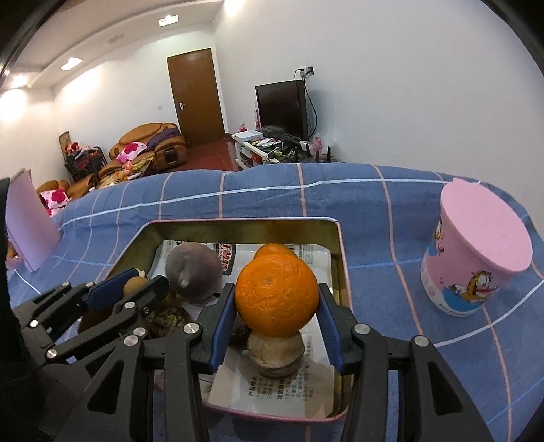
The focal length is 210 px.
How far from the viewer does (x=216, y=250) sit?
21.1 centimetres

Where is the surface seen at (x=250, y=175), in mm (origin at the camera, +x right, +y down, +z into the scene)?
(-26, -67, 230)

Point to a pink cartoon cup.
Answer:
(476, 265)

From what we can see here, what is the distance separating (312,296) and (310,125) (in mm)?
1521

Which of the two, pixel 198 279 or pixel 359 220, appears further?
pixel 359 220

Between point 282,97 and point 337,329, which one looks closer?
point 337,329

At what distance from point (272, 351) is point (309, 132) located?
1534mm

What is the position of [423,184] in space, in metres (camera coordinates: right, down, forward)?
(0.169, -0.057, 0.188)

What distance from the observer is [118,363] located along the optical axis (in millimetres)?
48

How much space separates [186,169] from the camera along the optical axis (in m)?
2.838

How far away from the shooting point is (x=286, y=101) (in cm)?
131.4

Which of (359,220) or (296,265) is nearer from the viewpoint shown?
(296,265)

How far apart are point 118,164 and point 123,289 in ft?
11.197

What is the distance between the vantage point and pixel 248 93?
226.5 centimetres

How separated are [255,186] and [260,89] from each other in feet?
6.043

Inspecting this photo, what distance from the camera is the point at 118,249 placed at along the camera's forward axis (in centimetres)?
23.8

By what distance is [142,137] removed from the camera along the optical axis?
9.243 feet

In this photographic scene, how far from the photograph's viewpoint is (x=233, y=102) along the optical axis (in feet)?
9.760
